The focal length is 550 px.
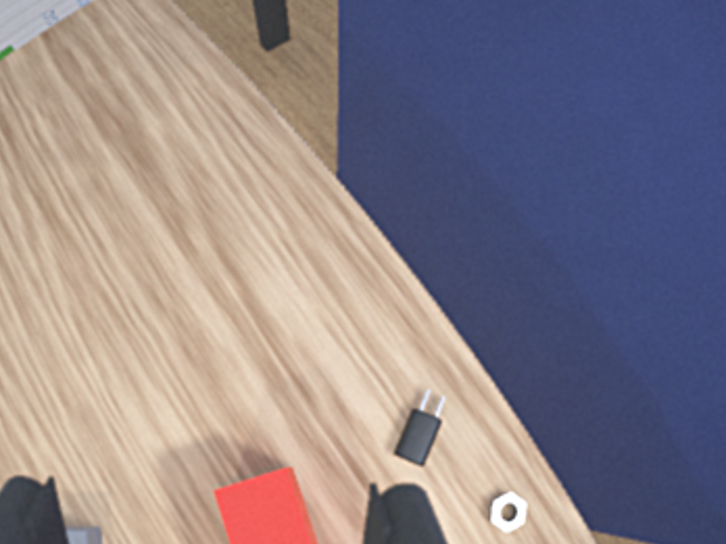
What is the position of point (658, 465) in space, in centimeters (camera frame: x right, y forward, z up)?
(51.0, 80.4, -30.0)

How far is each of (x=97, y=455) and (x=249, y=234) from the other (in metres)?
0.22

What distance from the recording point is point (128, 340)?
416mm

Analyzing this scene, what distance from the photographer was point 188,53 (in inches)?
20.41

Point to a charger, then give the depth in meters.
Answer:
(418, 434), 0.392 meters

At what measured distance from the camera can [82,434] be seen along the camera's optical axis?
38.7 centimetres

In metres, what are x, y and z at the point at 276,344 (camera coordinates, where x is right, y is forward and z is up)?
(-0.067, 0.423, -0.057)

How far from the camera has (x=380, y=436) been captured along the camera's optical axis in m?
0.41

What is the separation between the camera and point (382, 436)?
40.5 cm

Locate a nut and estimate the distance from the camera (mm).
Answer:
(516,515), 382 mm

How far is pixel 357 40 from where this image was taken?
917mm

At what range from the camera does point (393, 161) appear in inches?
43.78

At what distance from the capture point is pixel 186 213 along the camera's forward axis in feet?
1.50
